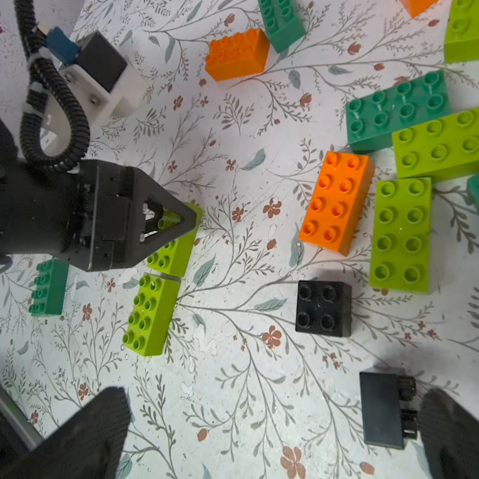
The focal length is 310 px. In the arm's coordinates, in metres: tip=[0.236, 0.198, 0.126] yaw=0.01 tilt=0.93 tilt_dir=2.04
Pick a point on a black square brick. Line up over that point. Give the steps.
Black square brick: at (383, 409)
Spot straight below the gripper: (357, 385)
Offset right in the image ≈ 0.013 m
Offset up in the image ≈ -0.009 m
Image right, in the arm's axes = (cos(yaw), sin(yaw)) = (cos(0.01), sin(0.01)) = (1.000, 0.010)
Image up, in the arm's axes = (-sin(yaw), cos(yaw)) = (-0.010, 1.000)
Move = offset right × image right + offset up × image up = 0.013 × (1.000, 0.010) + (-0.009) × (-0.010, 1.000) = (0.013, -0.009) m
New position = tip + move = (0.236, 0.198) + (0.013, -0.009) = (0.249, 0.189) m
Distance to move = √(0.013² + (-0.009)²) = 0.016 m
Lined up before the move (within 0.02 m)? 0.016 < 0.02, so yes
